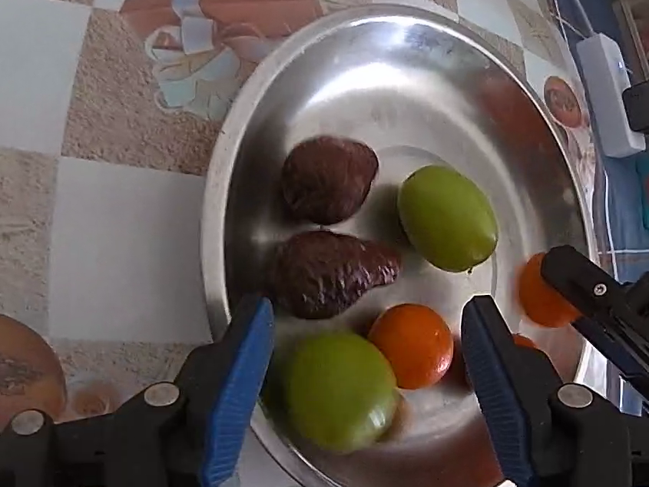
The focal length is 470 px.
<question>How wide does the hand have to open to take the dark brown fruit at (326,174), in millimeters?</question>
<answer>The width of the dark brown fruit at (326,174) is 34 mm.</answer>
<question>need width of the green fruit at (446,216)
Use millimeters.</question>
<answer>Measured across, the green fruit at (446,216) comes to 40 mm.</answer>
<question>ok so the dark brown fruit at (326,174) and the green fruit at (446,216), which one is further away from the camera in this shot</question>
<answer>Between the dark brown fruit at (326,174) and the green fruit at (446,216), the one lying at greater depth is the green fruit.</answer>
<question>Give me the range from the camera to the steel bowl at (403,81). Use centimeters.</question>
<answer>The steel bowl at (403,81) lies at roughly 23.9 cm from the camera.</answer>
